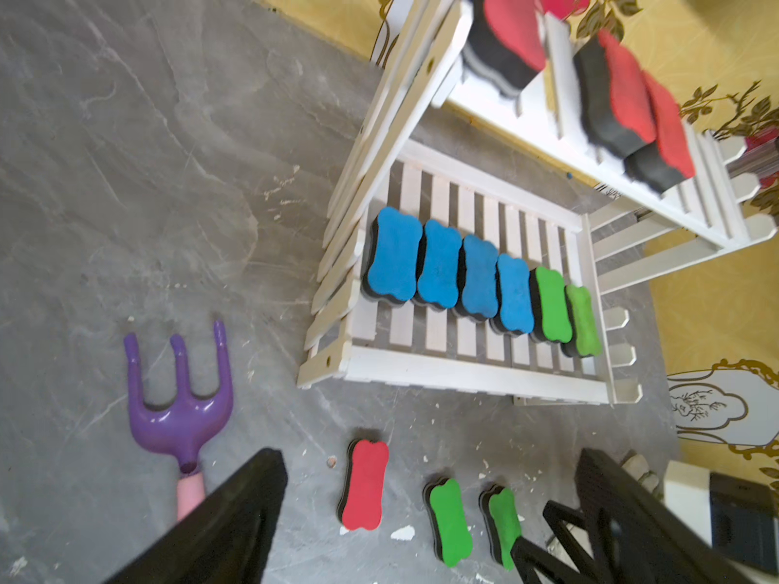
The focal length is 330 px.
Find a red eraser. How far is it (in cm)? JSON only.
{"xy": [370, 453], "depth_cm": 32.5}
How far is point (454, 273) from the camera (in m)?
0.276
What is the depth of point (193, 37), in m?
0.390
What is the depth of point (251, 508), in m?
0.081
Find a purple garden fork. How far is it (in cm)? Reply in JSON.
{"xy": [175, 430], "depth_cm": 27.0}
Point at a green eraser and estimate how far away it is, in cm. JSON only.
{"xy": [584, 345], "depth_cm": 32.4}
